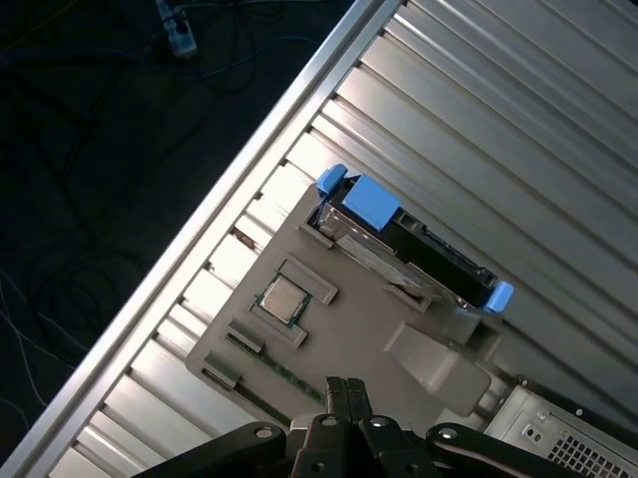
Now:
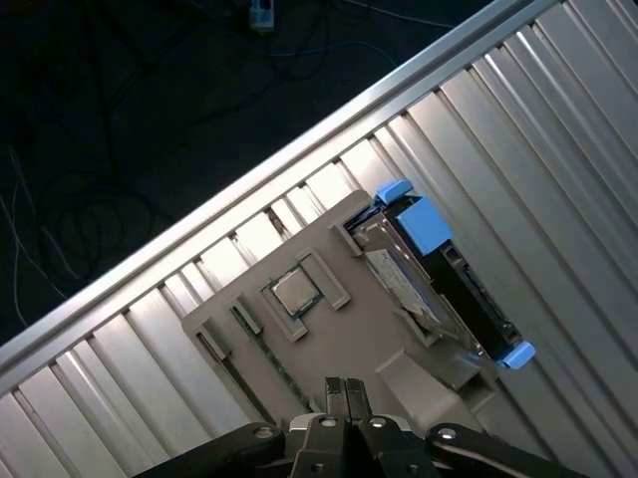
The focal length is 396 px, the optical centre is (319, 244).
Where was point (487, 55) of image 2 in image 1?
[396, 14]
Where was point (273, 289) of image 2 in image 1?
[261, 304]
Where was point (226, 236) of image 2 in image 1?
[202, 268]
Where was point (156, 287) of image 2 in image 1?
[150, 338]
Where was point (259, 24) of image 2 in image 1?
[183, 50]
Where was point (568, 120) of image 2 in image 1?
[493, 53]
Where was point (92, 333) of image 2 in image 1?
[103, 402]
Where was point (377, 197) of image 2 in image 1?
[318, 189]
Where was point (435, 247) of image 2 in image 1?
[387, 219]
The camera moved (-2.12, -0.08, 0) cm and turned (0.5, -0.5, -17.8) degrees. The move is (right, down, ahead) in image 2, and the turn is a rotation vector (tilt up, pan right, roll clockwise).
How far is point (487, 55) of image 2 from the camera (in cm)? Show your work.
In image 1: (396, 14)
Lens distortion: small
With the camera's turn undone = (396, 14) rotated by (-0.5, 0.5, 17.8) degrees = (465, 53)
Disparity in x = 465 − 487 = -22 px
Pixels from centre = 465 − 319 = 146 px
Depth = (focal length × move right − pixels from centre × move ahead) / disparity = (396 × (-2.12) − 146 × 0) / (-22) = (-839.52 − 0) / (-22) = -839.52 / (-22) = 38.2 cm
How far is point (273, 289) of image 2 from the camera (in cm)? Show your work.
In image 1: (261, 304)
Lens distortion: small
With the camera's turn undone = (261, 304) rotated by (-0.5, 0.5, 17.8) degrees = (248, 287)
Disparity in x = 248 − 273 = -25 px
Pixels from centre = 248 − 319 = -71 px
Depth = (focal length × move right − pixels from centre × move ahead) / disparity = (396 × (-2.12) − (-71) × 0) / (-25) = (-839.52 − 0) / (-25) = -839.52 / (-25) = 33.6 cm
